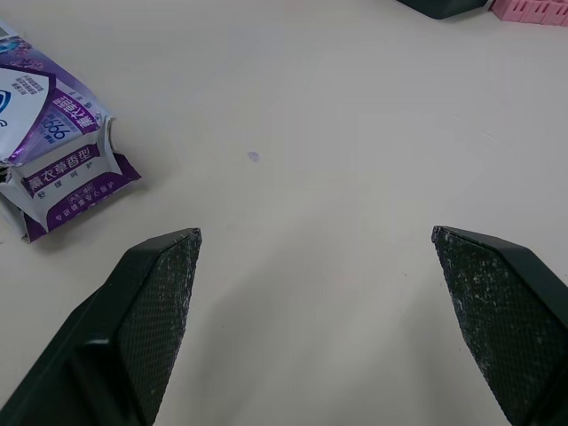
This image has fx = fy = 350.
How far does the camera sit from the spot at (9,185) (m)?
I'd say 0.120 m.

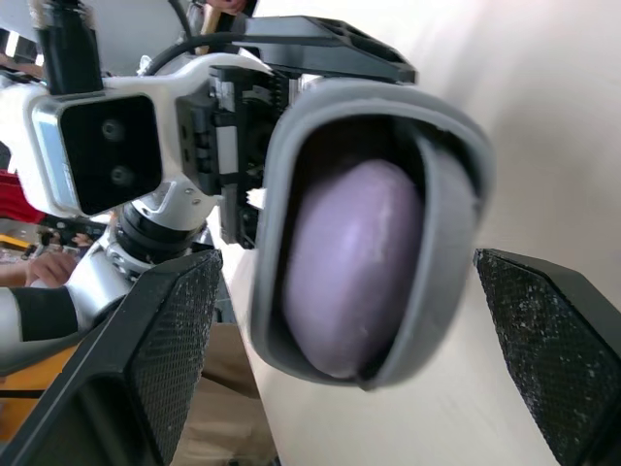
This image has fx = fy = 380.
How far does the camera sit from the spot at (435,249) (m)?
I'd say 0.062 m.

